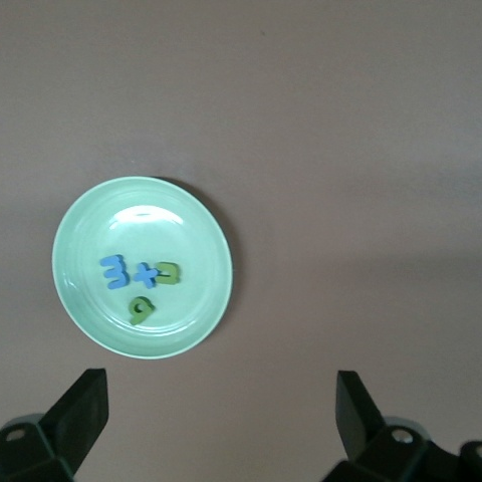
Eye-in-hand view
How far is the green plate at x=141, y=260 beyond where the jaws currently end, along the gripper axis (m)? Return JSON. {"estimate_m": 0.276}
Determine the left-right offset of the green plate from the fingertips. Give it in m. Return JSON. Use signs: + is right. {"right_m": -0.108}
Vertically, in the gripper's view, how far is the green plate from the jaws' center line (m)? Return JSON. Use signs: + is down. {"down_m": -0.021}
